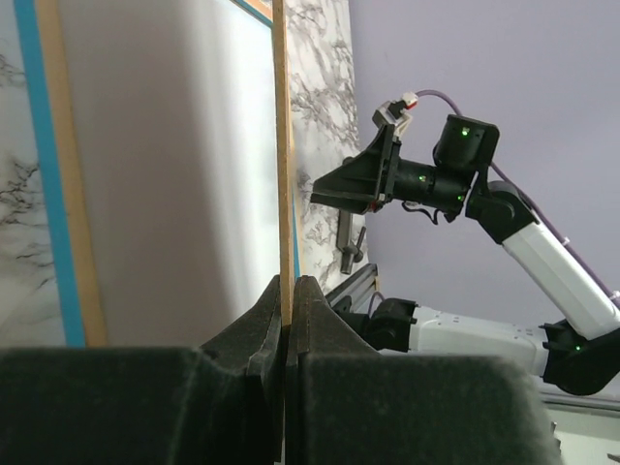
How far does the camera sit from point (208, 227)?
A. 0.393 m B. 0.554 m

A

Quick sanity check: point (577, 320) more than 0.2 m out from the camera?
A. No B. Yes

B

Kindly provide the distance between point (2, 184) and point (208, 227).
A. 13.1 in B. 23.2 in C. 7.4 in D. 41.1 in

C

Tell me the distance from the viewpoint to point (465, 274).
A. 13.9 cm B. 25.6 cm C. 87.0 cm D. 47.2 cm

C

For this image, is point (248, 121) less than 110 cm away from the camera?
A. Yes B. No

A

